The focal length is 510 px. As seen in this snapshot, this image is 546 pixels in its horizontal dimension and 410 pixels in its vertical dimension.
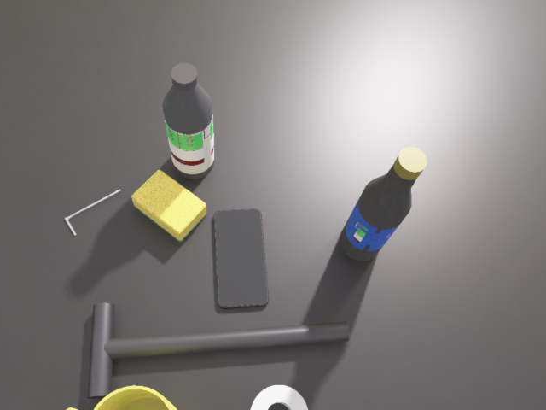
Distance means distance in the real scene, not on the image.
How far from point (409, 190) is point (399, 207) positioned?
1.01 inches

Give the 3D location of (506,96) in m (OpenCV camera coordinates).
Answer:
(0.402, -0.187, 0.877)

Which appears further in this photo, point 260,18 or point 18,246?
point 260,18

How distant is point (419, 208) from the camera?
30.22 inches

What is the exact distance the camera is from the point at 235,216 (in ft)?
2.388

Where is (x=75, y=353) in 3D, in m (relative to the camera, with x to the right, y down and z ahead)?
(-0.246, 0.185, 0.638)

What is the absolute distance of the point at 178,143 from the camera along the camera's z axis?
0.675 meters

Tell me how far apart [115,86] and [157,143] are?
0.127 m

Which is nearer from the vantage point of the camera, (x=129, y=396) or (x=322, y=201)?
(x=129, y=396)

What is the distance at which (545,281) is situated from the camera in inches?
28.88

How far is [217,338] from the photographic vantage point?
63.5 cm

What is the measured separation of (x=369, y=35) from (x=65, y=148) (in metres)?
0.550

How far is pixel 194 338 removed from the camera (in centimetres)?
63.3

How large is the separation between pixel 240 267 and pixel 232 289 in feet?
0.107

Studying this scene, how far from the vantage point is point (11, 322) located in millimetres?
648

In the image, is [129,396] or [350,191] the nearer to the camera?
[129,396]

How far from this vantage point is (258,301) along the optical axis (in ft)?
2.221

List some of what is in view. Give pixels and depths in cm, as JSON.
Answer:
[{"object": "phone", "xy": [240, 259], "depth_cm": 70.1}, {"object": "bottle", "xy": [382, 207], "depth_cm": 58.7}, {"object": "sponge", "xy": [169, 205], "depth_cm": 69.7}, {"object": "hex key", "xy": [85, 208], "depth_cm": 71.9}]
